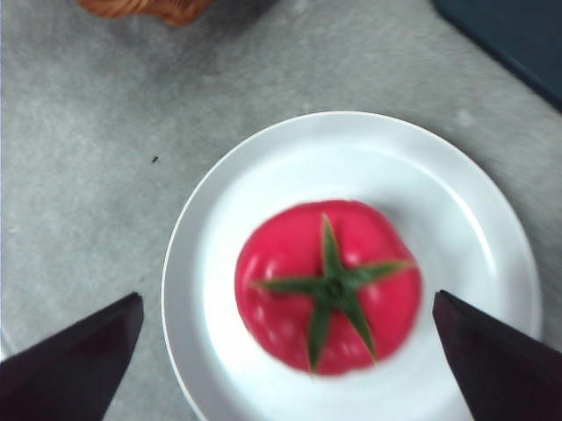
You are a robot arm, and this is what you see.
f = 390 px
Tell me the sideways offset of the tomato @ (328, 284) relative to the end effector. [millimeters] Positive means right.
Answer:
14
After a 46 millimeters push forward along its pointing axis, is the end effector still shy of the tomato @ (328, 284)? Write 1 for yes and 0 for no.
Answer:
0
